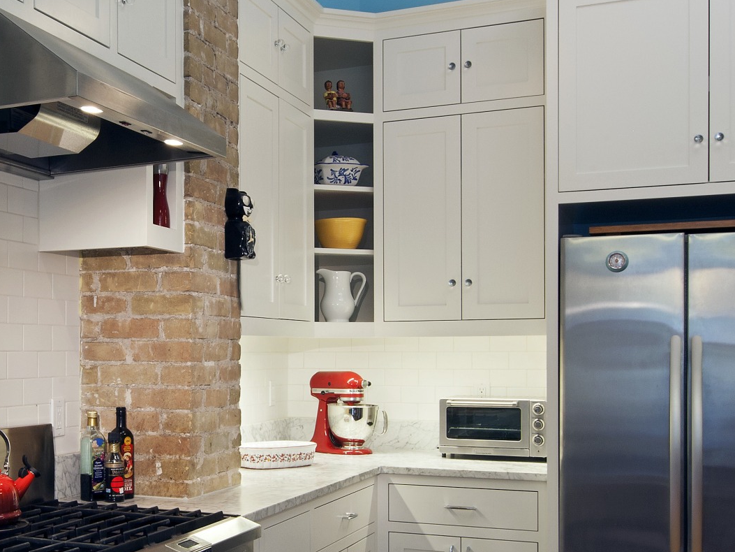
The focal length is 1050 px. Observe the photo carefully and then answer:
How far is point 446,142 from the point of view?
4498 millimetres

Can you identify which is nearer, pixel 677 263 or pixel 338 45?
pixel 677 263

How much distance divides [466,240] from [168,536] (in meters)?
2.36

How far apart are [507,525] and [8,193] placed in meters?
2.23

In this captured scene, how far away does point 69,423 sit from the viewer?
307cm

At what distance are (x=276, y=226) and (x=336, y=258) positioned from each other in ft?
2.20

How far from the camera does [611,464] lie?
150 inches

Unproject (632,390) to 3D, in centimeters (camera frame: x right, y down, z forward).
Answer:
(88, 40, 380)

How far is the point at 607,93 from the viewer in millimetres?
3981

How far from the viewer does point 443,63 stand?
14.8 ft

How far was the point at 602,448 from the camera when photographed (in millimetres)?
3819

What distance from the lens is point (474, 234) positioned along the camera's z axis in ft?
14.6

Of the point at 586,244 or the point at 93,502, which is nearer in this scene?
the point at 93,502

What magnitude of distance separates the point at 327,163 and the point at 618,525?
1819 mm

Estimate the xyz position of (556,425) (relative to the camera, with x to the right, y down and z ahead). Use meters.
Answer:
(0.65, 0.54, 3.87)

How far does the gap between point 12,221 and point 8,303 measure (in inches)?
9.1

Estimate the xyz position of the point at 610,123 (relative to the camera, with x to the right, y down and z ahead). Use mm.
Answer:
(819, -521, 3972)

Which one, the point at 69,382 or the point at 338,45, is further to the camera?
the point at 338,45

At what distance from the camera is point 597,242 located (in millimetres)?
3844

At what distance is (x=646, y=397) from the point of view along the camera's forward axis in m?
3.79

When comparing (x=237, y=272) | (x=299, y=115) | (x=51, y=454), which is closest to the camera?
(x=51, y=454)

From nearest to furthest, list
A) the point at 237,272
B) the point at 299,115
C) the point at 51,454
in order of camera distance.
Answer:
the point at 51,454, the point at 237,272, the point at 299,115

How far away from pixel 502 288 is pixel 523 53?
3.06ft
